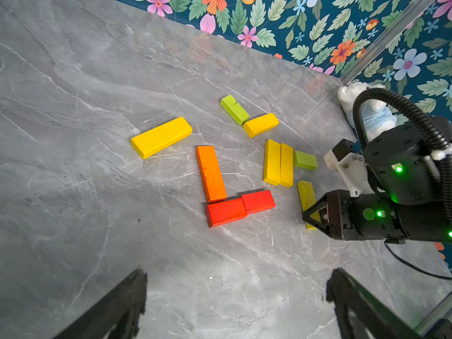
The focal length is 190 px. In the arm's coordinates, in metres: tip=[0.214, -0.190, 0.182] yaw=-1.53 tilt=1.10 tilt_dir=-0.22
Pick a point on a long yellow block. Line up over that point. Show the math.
Long yellow block: pixel (273, 149)
Going straight down, the gripper lands at: (178, 292)
Error right in the image ≈ 0.146 m
Error up in the image ≈ 0.237 m
Image right, in the arm's axes = (cos(yaw), sin(yaw)) = (cos(-1.53), sin(-1.53)) = (0.041, -0.999)
Image up, in the arm's axes = (-sin(yaw), cos(yaw)) = (0.999, 0.041)
Move = error right × image right + error up × image up = 0.146 × (0.041, -0.999) + 0.237 × (0.999, 0.041) = (0.243, -0.136) m
Goal = tip + move = (0.214, -0.190) + (0.243, -0.136) = (0.457, -0.326) m
Length of the move = √(0.243² + (-0.136)²) = 0.278 m
Lined up to begin with (within 0.02 m)? 0.278 ≥ 0.02, so no
